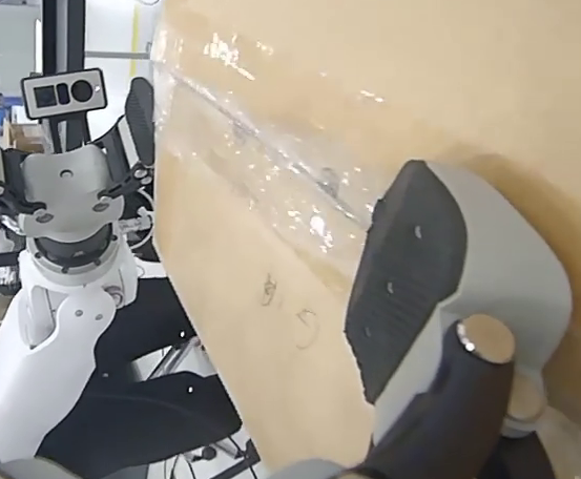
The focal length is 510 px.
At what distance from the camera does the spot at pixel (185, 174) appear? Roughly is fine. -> About 256 millimeters.
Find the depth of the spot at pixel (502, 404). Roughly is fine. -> About 78 millimeters.
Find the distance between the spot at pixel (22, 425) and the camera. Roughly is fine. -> About 458 millimeters.
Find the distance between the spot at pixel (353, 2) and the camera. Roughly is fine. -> About 141 millimeters.
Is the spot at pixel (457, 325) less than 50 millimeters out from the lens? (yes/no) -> No.
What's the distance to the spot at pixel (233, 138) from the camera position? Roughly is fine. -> About 210 millimeters.
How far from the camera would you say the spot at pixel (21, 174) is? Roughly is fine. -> About 300 millimeters.
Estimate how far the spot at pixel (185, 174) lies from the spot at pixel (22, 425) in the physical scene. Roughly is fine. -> About 344 millimeters.
